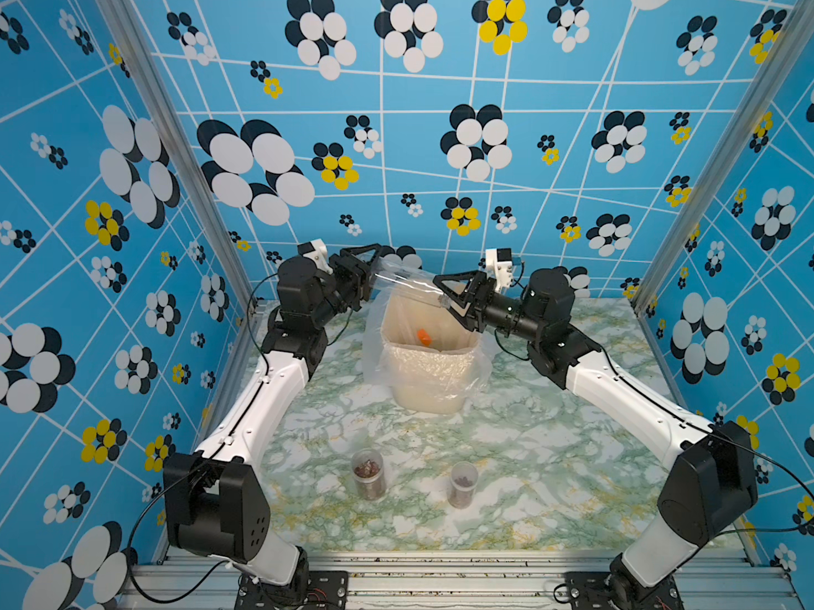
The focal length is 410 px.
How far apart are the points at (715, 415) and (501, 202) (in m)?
0.718
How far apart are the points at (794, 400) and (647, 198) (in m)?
0.540
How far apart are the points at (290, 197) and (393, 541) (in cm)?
82.0
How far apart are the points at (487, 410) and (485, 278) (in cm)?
44.0
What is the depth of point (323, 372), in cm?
107.5
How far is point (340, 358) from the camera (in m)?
1.102
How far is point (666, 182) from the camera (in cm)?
97.0
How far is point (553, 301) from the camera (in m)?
0.582
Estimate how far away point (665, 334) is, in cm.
115.7
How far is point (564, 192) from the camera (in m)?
0.998
